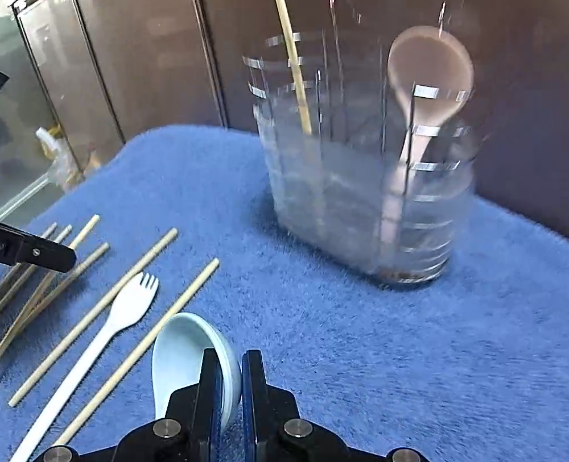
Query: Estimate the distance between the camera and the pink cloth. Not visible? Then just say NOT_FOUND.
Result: NOT_FOUND
